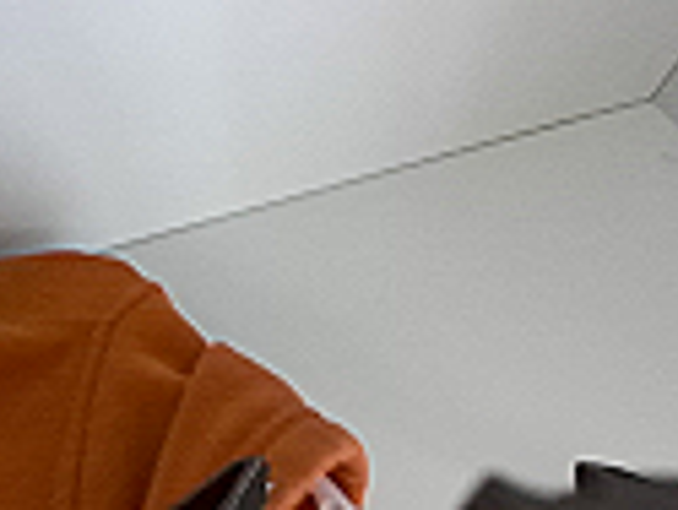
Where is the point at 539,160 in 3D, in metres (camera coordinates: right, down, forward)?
(0.136, -0.064, 0.334)

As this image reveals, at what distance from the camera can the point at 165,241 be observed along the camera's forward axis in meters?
0.263

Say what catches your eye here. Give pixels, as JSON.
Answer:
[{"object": "orange fabric", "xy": [40, 382]}]

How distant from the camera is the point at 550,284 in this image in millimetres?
293

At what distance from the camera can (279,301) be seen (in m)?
0.259

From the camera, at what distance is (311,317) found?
0.257m

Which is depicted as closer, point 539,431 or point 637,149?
point 539,431

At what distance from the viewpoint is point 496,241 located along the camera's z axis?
0.988 feet

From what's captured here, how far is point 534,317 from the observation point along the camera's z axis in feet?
0.920

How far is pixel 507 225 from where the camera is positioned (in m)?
0.308

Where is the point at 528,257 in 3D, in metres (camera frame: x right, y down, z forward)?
(0.116, 0.002, 0.300)

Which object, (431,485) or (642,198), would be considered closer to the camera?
(431,485)

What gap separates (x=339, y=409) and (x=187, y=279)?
104 mm

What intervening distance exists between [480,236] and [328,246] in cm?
9.5

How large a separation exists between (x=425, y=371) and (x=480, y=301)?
0.183ft

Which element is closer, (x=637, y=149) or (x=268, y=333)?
(x=268, y=333)

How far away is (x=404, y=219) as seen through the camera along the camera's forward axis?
0.973 feet

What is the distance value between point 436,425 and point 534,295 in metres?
0.101
